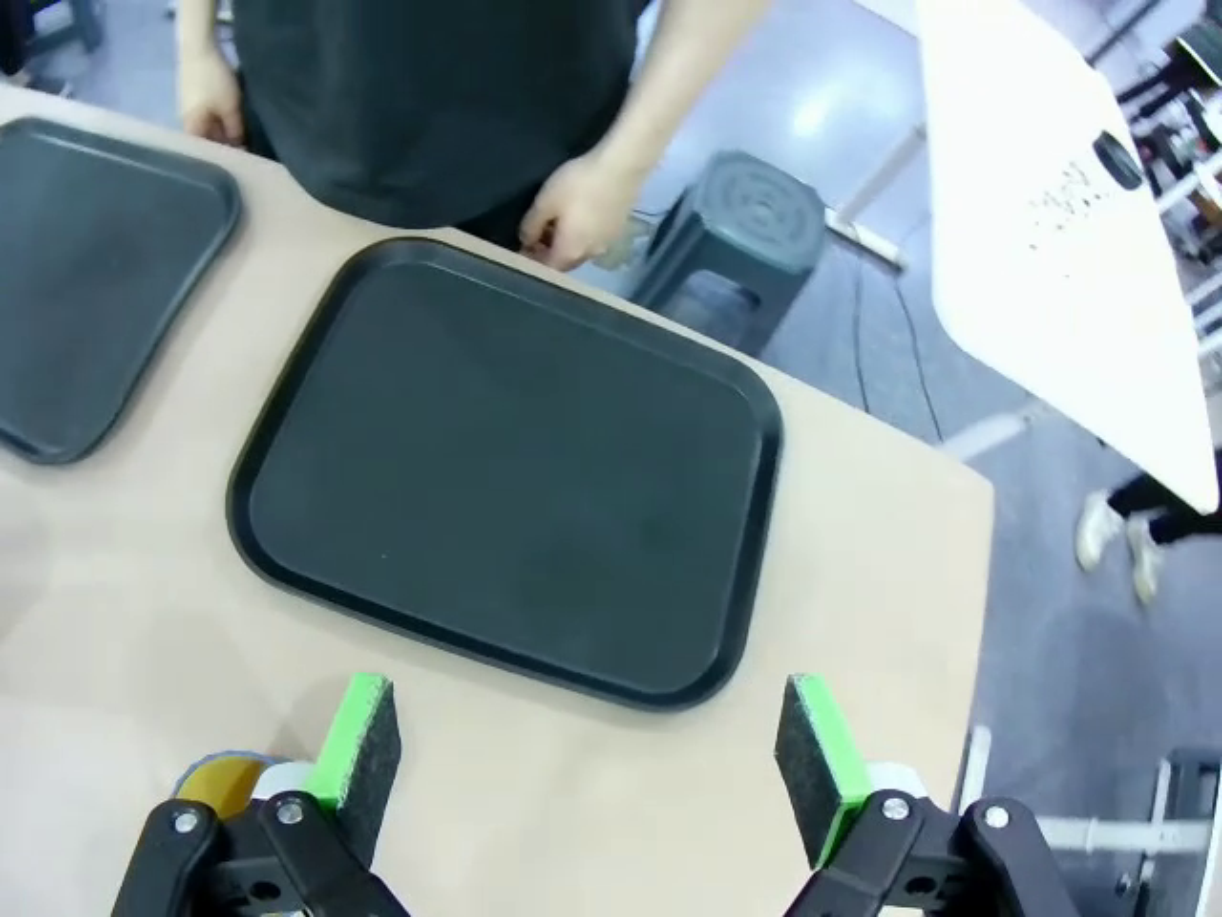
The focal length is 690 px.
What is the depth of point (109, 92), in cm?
137.1
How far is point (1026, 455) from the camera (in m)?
1.804
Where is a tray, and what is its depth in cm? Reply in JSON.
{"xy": [493, 467], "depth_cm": 44.6}
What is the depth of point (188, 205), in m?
0.436
